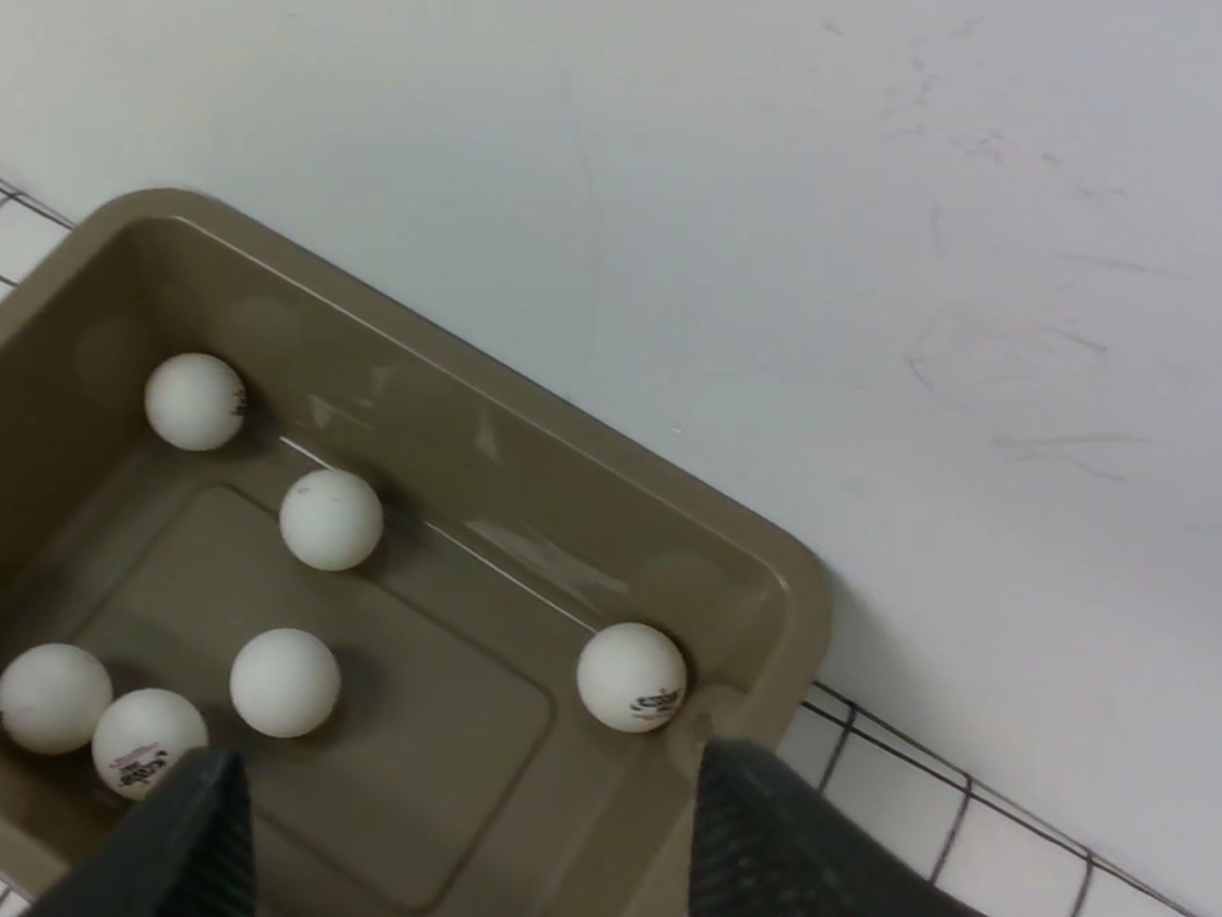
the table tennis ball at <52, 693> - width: 3.7 centimeters.
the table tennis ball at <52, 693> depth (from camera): 44.1 centimeters.
